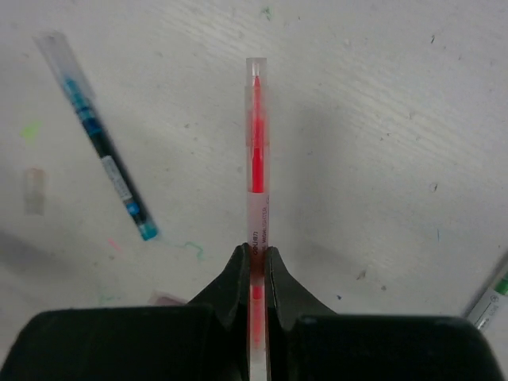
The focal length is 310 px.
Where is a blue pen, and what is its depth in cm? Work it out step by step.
Pixel: (55, 49)
Edge pixels: (47, 33), (156, 234)
Size in the image = sqrt((156 - 47)**2 + (234 - 33)**2) = 229 px
Actual size ~ 14.4 cm
Distance from the camera = focal length * actual size / size in the image = 310 * 14.4 / 229 = 19.5 cm
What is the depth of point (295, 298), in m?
0.085
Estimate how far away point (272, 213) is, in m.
0.190
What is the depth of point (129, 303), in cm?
22.8
